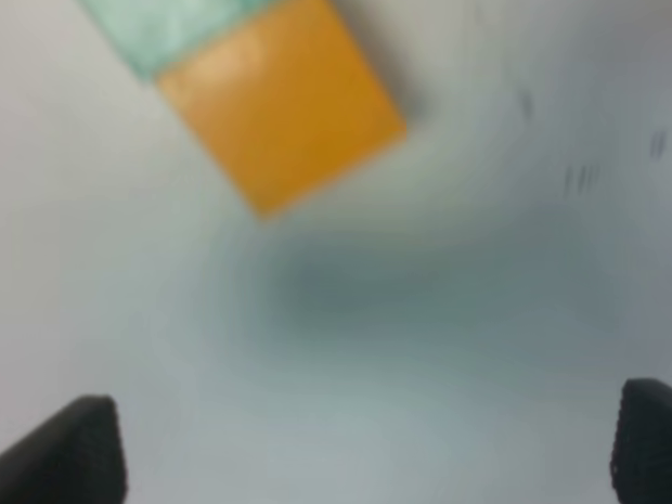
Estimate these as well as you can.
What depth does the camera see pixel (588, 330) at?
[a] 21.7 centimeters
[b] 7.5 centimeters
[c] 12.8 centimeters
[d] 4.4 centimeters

a

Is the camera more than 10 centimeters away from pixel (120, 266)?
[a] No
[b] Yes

b

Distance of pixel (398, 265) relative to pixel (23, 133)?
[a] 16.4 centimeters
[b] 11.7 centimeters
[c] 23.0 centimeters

b

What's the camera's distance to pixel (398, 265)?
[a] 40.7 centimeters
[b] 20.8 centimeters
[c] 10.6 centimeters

b

